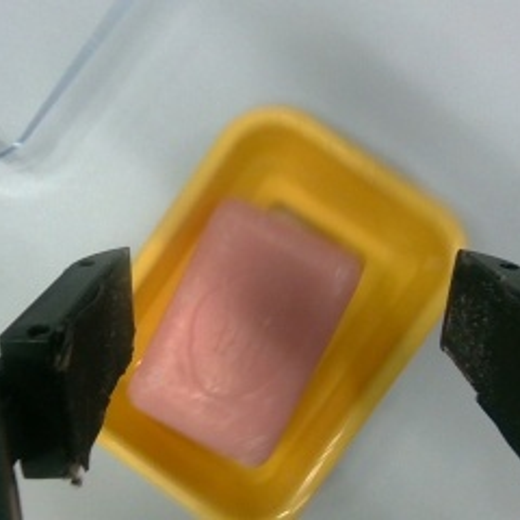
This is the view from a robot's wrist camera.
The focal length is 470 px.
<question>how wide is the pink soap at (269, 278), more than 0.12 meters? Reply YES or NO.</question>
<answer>NO</answer>
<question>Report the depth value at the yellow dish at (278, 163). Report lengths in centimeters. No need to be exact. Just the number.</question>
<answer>17</answer>
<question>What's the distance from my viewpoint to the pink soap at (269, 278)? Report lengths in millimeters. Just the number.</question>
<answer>149</answer>
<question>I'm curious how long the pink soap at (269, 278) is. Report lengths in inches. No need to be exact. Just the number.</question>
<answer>3</answer>
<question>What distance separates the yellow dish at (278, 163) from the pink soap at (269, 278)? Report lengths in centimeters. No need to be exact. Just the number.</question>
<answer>5</answer>
